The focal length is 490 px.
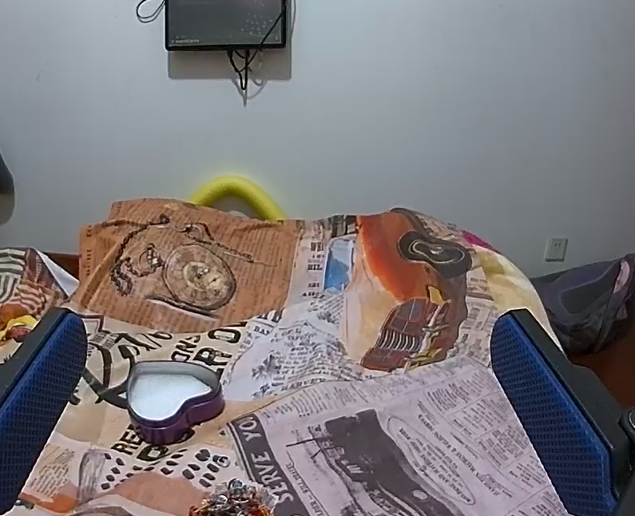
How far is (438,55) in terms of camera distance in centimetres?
149.7

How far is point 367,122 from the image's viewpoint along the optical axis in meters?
1.589

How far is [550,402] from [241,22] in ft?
5.014

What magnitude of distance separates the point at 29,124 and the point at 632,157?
2333mm

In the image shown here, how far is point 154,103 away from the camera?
156.2 centimetres

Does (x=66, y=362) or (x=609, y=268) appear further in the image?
(x=609, y=268)

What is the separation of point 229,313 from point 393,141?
102.1 cm

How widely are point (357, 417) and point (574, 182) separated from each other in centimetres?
157.8

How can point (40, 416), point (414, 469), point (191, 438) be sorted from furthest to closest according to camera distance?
point (191, 438) → point (414, 469) → point (40, 416)

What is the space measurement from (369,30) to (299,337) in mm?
1198

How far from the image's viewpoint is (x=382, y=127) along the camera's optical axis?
1594mm

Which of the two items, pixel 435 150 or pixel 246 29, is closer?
pixel 246 29

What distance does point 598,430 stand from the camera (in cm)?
8.0

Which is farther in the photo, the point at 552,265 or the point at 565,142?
the point at 552,265

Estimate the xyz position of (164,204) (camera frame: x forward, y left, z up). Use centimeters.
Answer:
(96.9, 31.2, 10.4)

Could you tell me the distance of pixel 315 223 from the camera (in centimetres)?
110.1

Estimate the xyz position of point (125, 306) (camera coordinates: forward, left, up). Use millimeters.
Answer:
(756, 308, -85)

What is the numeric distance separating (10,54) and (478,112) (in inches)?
68.07

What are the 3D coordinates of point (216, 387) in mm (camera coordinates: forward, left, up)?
(486, 101, -135)

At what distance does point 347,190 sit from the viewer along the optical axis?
1.681 metres

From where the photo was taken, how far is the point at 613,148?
1612 mm

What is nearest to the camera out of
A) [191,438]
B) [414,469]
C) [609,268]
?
[414,469]

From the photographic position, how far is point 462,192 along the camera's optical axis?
168.2cm
